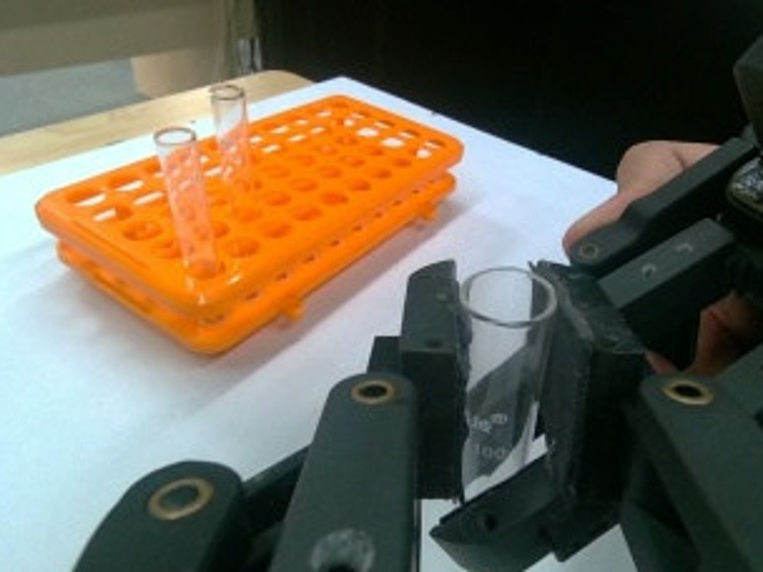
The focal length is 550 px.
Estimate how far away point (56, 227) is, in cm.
26.7
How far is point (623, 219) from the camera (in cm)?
13.5
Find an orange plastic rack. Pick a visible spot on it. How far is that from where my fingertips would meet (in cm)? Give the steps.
Where the fingertips would meet: pixel (489, 310), depth ≈ 11.2 cm
Orange plastic rack: pixel (355, 179), depth ≈ 33.5 cm
Ahead = object depth - fingertip depth = 33.5 - 11.2 = 22.3 cm
Right of the fingertips ≈ -6.3 cm
Down from the fingertips ≈ -7.7 cm
Distance = √(ahead² + right² + down²) = √(22.3² + (-6.3)² + (-7.7)²) = 24.4 cm
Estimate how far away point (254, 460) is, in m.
0.23
